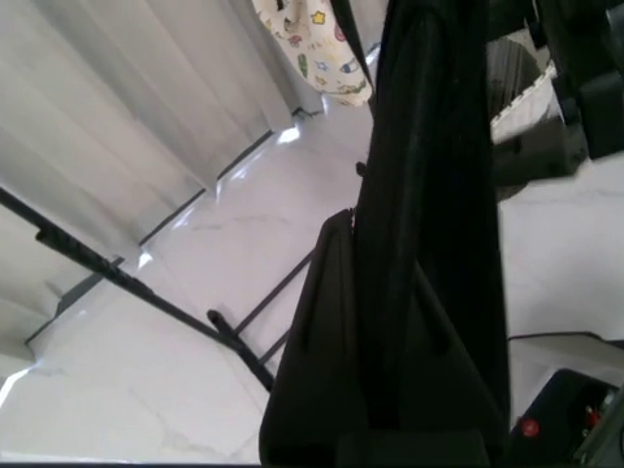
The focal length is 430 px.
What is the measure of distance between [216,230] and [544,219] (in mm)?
1115

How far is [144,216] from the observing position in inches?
65.84

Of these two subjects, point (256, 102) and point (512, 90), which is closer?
point (512, 90)

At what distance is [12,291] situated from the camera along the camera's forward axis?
150.5cm

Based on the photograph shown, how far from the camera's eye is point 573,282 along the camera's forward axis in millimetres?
1108

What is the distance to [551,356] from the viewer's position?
31.62 inches

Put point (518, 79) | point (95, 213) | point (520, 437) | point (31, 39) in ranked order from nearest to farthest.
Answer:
point (520, 437) → point (31, 39) → point (518, 79) → point (95, 213)

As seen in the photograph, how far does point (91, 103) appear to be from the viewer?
128.8cm

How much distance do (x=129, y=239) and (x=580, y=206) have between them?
1535 millimetres

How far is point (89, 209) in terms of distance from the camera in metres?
1.499

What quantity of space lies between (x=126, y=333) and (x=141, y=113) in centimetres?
76.2

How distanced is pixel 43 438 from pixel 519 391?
4.724 feet

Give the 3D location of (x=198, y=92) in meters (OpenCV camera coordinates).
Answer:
(-0.407, -0.506, 1.528)

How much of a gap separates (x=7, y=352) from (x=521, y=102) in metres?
1.776

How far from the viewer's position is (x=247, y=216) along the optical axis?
1610 mm

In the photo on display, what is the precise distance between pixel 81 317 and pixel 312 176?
1023mm

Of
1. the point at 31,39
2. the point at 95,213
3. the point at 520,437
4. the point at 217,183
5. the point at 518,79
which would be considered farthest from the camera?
the point at 217,183

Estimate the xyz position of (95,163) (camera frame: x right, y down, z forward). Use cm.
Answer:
(-72.5, -23.8, 143.2)

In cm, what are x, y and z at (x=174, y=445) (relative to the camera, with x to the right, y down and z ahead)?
(-39.6, 61.2, 122.6)

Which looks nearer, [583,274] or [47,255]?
[583,274]

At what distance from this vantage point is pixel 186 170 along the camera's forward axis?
5.252ft

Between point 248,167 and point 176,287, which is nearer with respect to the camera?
point 176,287

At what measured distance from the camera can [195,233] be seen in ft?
5.414
